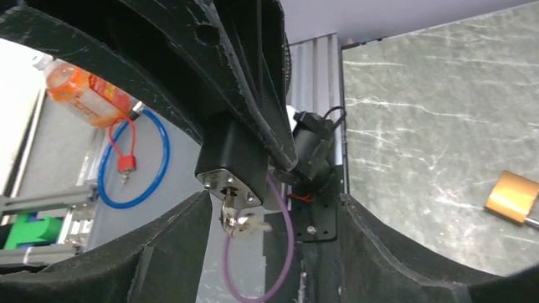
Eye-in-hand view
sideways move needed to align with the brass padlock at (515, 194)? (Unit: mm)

284 mm to the right

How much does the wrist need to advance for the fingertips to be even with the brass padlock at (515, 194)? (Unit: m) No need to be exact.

0.17 m

